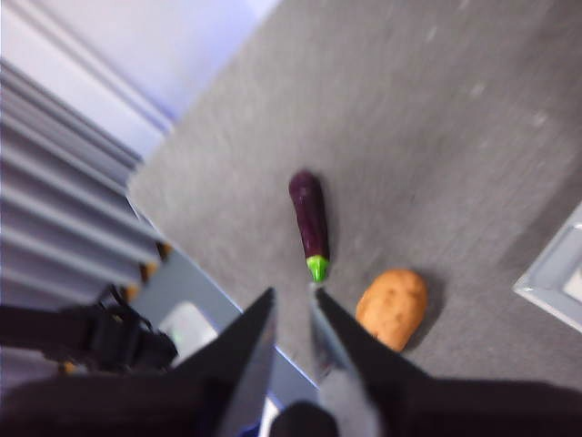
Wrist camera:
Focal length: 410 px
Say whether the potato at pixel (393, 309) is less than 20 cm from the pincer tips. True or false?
False.
